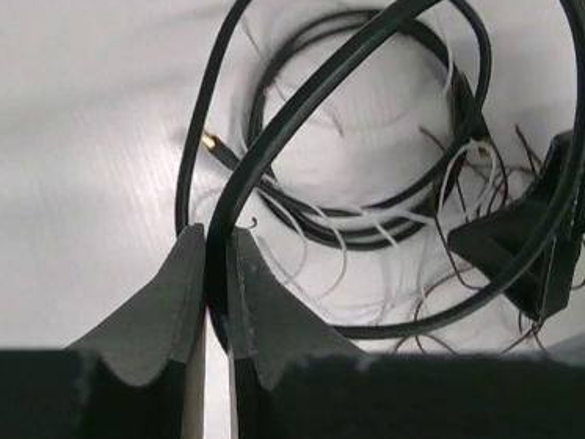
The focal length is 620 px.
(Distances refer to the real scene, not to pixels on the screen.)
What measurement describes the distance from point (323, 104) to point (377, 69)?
4.3 cm

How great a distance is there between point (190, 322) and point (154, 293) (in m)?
0.013

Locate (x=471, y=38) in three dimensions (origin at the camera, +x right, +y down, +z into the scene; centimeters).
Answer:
(11.8, -12.1, 41.5)

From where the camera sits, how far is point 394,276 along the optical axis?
1.328 ft

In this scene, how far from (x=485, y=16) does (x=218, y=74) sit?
0.190 m

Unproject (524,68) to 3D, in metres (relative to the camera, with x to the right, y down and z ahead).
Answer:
(0.158, -0.104, 0.431)

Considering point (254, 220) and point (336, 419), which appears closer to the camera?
point (336, 419)

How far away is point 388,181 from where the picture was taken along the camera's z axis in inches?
15.69

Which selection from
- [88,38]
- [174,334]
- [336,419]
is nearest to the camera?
[336,419]

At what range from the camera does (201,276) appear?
109 millimetres

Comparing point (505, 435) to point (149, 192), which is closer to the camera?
point (505, 435)

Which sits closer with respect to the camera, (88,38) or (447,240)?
(88,38)

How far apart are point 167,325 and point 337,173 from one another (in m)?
0.305

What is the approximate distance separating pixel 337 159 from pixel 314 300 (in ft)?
0.288

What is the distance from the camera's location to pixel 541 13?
0.434m

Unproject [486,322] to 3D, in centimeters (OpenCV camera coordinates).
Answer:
(12.9, 6.8, 43.5)

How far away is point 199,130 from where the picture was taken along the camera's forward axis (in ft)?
1.148

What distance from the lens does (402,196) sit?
0.401 metres

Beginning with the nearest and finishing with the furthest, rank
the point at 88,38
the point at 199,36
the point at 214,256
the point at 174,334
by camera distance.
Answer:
1. the point at 174,334
2. the point at 214,256
3. the point at 88,38
4. the point at 199,36

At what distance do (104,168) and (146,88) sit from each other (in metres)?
0.051

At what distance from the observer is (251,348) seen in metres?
0.078

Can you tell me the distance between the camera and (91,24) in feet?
1.067

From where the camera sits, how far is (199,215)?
0.356 meters
